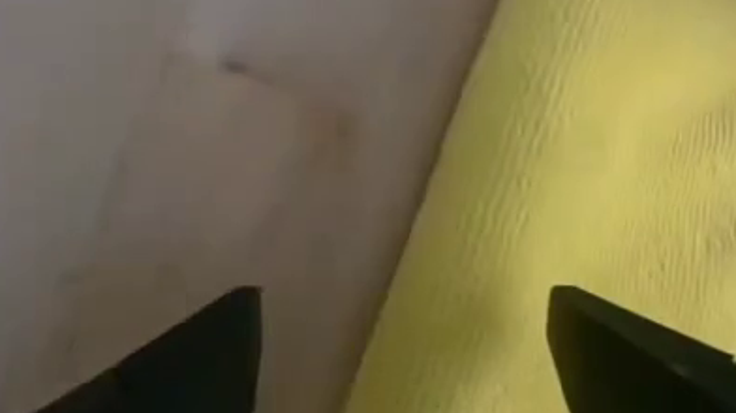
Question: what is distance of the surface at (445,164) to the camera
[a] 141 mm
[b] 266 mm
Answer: a

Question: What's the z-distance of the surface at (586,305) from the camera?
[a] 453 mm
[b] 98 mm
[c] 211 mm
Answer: b

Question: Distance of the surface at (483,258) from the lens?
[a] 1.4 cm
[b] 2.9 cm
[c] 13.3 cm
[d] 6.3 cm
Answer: c

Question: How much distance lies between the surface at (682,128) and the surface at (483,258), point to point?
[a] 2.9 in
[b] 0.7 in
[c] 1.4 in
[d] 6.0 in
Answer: a

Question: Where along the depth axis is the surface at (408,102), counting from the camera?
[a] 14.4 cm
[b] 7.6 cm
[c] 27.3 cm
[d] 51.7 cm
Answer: a

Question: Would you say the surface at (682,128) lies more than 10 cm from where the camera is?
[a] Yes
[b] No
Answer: a

